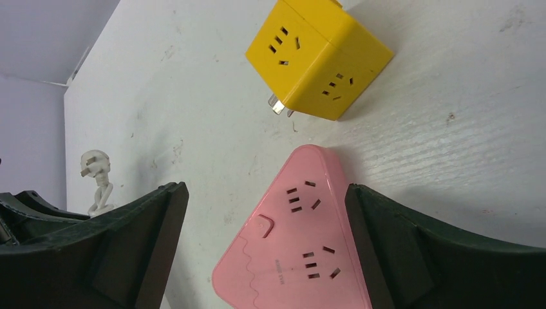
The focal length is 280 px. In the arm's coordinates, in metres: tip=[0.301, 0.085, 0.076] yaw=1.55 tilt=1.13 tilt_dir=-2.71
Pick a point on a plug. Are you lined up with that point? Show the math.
Plug: at (317, 57)
Where the gripper would land if lowered vertically: (309, 186)
Offset right in the picture ≈ 0.024 m
Offset up in the picture ≈ 0.070 m
Picture right, in the arm's axes = (cos(yaw), sin(yaw)) = (cos(1.55), sin(1.55)) = (0.021, 1.000)
Picture up, in the arm's axes = (-sin(yaw), cos(yaw)) = (-1.000, 0.021)
Move = offset right * picture right + offset up * picture up = 0.024 * (0.021, 1.000) + 0.070 * (-1.000, 0.021) = (-0.069, 0.025) m
New position = tip + move = (0.301, 0.085) + (-0.069, 0.025) = (0.232, 0.110) m
Length of the move = sqrt((-0.069)^2 + 0.025^2) = 0.073 m
Lined up (within 0.02 m)? 0.073 >= 0.02, so no
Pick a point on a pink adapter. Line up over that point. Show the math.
Pink adapter: at (289, 267)
Where the gripper would land if lowered vertically: (309, 186)
Offset right in the picture ≈ -0.014 m
Offset up in the picture ≈ -0.052 m
Picture right, in the arm's axes = (cos(yaw), sin(yaw)) = (cos(1.55), sin(1.55)) = (0.021, 1.000)
Picture up, in the arm's axes = (-sin(yaw), cos(yaw)) = (-1.000, 0.021)
Move = offset right * picture right + offset up * picture up = -0.014 * (0.021, 1.000) + (-0.052) * (-1.000, 0.021) = (0.052, -0.015) m
New position = tip + move = (0.301, 0.085) + (0.052, -0.015) = (0.353, 0.070) m
Length of the move = sqrt(0.052^2 + (-0.015)^2) = 0.054 m
Lined up before moving (within 0.02 m)? 0.054 >= 0.02, so no
